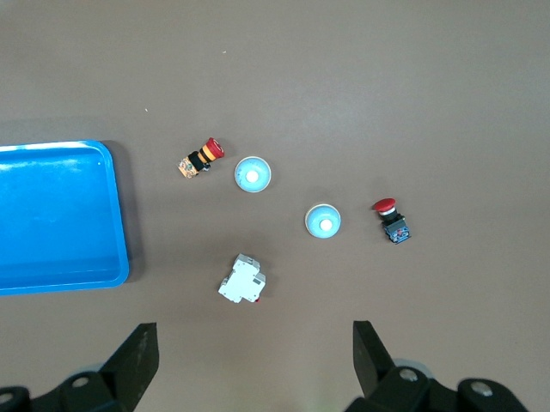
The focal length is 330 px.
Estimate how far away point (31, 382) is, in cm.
66.5
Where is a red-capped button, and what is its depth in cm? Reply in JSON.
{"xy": [384, 205], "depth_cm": 58.7}
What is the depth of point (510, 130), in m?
0.590
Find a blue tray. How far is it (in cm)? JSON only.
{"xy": [62, 235], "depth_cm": 61.0}
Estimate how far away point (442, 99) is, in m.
0.579
